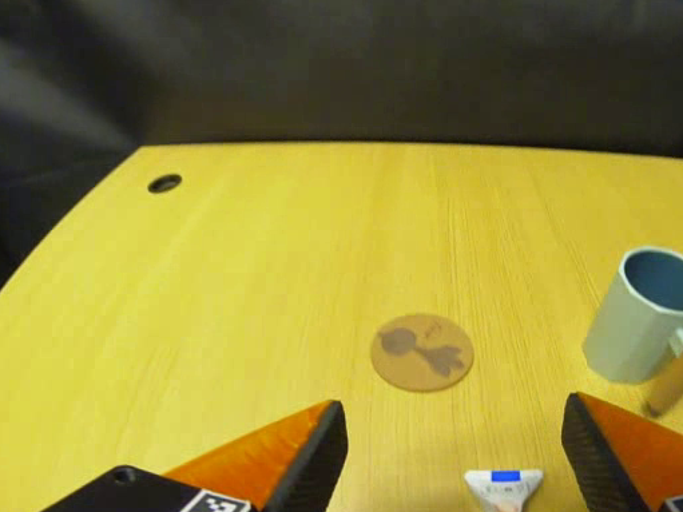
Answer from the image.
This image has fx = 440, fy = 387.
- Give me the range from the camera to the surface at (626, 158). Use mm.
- 588 mm.
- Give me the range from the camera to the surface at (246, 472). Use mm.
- 98 mm.
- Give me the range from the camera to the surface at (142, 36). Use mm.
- 509 mm.
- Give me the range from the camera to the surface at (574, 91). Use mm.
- 541 mm.
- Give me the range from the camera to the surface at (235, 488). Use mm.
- 89 mm.
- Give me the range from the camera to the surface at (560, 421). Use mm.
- 251 mm.
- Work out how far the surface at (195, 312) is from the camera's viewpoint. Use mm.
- Its depth is about 372 mm.
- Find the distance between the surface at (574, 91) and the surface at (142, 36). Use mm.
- Just about 673 mm.
